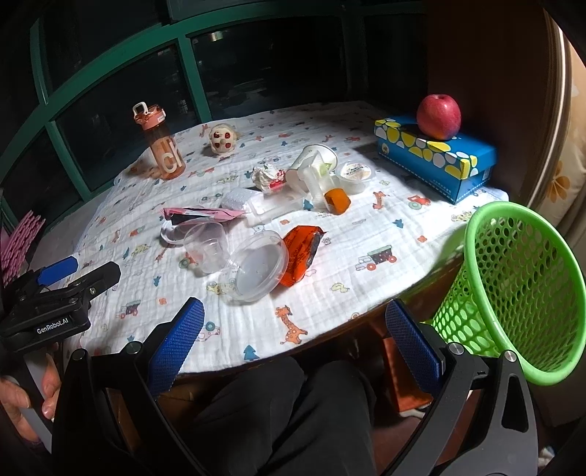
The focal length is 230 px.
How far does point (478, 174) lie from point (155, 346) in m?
0.470

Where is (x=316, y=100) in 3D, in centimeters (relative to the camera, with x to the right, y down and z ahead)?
(8.5, -54.3, 77.9)

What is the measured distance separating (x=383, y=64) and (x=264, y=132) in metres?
0.527

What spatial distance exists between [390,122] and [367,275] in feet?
1.093

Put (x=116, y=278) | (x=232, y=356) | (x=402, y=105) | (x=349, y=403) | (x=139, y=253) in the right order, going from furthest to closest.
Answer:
(x=402, y=105) → (x=139, y=253) → (x=349, y=403) → (x=232, y=356) → (x=116, y=278)

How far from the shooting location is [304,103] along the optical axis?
774mm

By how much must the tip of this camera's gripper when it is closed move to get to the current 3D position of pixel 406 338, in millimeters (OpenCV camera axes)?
(51, 11, -41)

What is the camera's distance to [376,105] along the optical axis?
2.436ft

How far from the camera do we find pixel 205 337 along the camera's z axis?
0.230m

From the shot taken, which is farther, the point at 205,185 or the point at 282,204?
the point at 205,185

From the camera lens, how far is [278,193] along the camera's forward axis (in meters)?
0.389

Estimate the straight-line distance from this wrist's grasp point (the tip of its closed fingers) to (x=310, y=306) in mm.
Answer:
122

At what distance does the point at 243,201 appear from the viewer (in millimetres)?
366

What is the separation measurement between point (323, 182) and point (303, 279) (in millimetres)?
165

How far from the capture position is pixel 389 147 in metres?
0.412

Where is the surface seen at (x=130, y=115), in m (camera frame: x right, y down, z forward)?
(-0.588, -0.435, 0.560)

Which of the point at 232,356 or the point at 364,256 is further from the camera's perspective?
the point at 364,256

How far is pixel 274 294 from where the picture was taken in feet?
0.859

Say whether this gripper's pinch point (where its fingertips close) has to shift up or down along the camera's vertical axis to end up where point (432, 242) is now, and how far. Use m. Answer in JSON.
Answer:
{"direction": "up", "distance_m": 0.029}

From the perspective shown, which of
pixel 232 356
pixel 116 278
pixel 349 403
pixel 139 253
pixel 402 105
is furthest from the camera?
pixel 402 105

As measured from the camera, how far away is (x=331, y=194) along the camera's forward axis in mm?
342

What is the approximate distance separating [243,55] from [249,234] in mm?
669

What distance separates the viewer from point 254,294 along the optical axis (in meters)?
0.241

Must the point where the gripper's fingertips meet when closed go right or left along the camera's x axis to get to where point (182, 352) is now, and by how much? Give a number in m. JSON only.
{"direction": "left", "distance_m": 0.051}

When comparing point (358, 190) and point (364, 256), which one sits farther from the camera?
point (358, 190)

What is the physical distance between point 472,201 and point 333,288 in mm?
305

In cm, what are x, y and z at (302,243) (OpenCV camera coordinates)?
(0.9, 0.8, 26.7)
